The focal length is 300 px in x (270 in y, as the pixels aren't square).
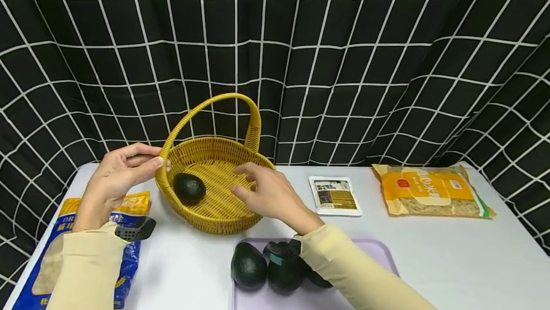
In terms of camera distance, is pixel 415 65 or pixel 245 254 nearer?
pixel 245 254

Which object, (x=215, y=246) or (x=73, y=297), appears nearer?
(x=73, y=297)

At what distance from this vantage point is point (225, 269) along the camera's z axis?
1.836 ft

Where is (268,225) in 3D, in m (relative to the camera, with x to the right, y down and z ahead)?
(-0.013, 0.154, 0.598)

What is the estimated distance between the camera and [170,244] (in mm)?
572

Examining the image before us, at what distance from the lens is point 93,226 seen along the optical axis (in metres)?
0.370

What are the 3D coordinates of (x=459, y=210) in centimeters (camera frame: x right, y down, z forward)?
(39.3, 13.2, 70.2)

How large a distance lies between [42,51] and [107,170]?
0.984ft

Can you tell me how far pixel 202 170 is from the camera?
2.381ft

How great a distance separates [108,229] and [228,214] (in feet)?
0.948

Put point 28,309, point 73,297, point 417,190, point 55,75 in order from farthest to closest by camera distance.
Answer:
1. point 417,190
2. point 55,75
3. point 28,309
4. point 73,297

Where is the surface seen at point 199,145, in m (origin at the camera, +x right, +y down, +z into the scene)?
(-0.179, -0.025, 0.707)

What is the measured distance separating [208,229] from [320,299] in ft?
0.805

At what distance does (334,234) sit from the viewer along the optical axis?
403 millimetres

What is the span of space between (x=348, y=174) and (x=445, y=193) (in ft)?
0.665

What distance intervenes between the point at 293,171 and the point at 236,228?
0.228 meters

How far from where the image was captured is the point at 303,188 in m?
0.708

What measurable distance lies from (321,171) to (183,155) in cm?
33.7

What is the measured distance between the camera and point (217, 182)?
0.697 meters

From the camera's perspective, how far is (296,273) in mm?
502

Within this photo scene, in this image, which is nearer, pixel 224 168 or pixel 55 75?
pixel 55 75

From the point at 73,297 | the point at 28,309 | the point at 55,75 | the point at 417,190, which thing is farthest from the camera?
the point at 417,190

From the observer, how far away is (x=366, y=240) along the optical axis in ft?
2.061
